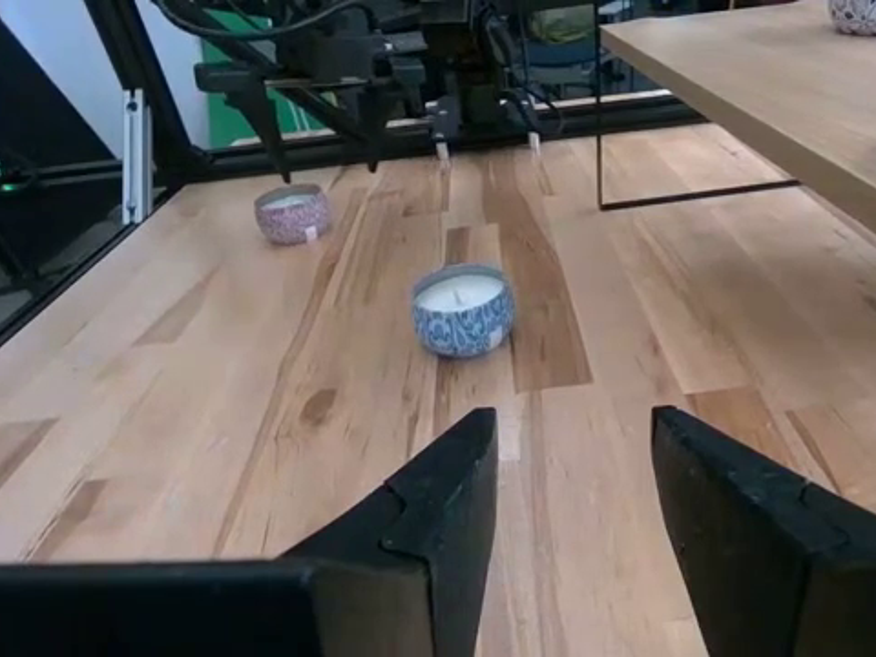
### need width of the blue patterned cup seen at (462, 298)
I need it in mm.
around 59 millimeters

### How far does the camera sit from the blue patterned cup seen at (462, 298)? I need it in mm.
around 358 millimeters

